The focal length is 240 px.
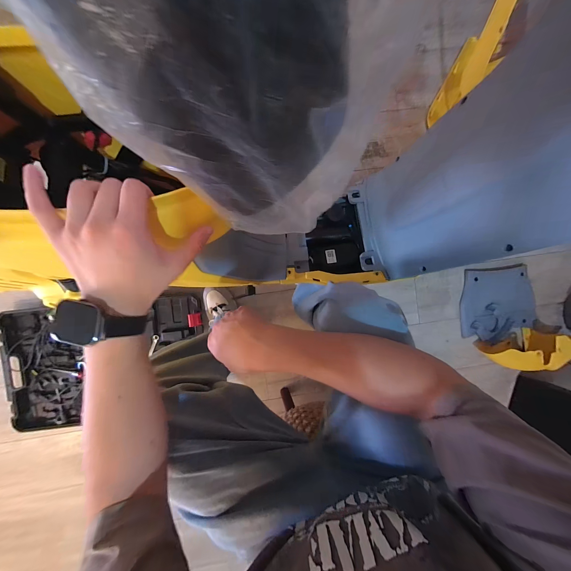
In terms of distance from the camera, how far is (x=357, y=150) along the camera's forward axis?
908mm

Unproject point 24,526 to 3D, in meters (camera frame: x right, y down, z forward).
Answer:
(-0.990, 0.912, 0.914)

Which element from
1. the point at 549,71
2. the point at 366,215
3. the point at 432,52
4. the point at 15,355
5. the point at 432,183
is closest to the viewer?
the point at 549,71

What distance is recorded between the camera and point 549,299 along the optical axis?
41.52 inches

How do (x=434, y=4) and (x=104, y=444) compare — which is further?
(x=434, y=4)

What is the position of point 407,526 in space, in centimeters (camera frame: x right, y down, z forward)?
(12.4, 24.5, 24.5)

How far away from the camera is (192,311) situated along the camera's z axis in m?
0.854

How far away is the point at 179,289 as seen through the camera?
0.845 meters

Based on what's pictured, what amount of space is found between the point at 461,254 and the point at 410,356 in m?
0.294

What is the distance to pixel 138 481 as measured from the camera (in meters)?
0.271

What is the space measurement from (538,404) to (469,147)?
0.962 metres

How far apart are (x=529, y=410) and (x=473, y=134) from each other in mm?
1014

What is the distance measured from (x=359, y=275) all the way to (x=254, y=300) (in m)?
0.452

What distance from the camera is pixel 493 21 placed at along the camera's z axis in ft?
2.055

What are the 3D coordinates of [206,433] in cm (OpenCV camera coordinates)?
(-12.6, 23.6, 38.3)

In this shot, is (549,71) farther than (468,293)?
No

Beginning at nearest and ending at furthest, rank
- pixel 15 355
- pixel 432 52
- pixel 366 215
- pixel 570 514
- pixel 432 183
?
pixel 570 514 → pixel 432 183 → pixel 366 215 → pixel 15 355 → pixel 432 52

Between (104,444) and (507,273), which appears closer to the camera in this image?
(104,444)

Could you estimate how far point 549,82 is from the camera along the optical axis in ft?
0.954

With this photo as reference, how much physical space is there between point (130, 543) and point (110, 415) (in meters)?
0.118

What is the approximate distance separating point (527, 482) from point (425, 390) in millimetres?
96

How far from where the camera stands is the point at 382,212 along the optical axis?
600 millimetres

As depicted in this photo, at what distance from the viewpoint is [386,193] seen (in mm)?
595
